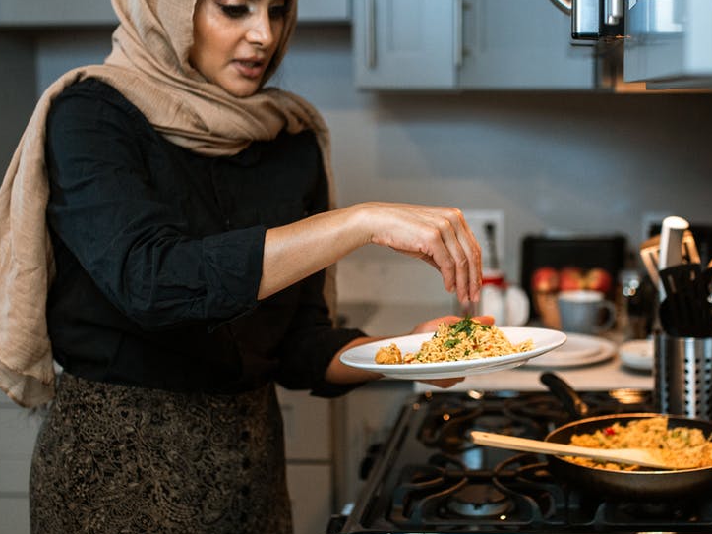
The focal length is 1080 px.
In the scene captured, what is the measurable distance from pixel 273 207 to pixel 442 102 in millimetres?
1333

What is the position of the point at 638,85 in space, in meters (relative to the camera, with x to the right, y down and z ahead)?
(0.29, -0.19, 1.11)

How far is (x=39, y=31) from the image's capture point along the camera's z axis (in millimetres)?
2966

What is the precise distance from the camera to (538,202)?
288cm

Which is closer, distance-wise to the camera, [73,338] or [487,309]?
[73,338]

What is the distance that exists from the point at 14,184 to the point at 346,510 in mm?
636

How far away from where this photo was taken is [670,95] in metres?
2.77

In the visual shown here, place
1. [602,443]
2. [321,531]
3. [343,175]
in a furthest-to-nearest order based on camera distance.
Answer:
[343,175] > [321,531] > [602,443]

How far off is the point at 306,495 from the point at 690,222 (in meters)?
1.24

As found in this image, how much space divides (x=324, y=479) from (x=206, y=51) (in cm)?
110

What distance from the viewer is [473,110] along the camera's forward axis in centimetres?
288

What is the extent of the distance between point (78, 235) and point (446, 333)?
0.46 meters

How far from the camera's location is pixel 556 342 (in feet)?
4.15

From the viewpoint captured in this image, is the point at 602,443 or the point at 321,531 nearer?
the point at 602,443

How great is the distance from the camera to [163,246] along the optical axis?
1.22 m

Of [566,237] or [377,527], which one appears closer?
[377,527]

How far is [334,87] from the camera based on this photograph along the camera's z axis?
2.91 metres

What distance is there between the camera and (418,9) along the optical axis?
8.06 feet

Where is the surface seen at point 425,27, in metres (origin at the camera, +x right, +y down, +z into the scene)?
(0.16, -0.54, 2.45)

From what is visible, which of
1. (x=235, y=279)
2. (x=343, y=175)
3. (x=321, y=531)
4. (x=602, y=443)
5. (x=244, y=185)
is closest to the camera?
(x=235, y=279)

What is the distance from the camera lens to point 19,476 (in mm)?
2454

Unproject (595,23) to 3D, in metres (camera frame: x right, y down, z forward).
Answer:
(0.21, -0.21, 0.94)

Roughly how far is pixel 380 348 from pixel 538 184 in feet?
5.20
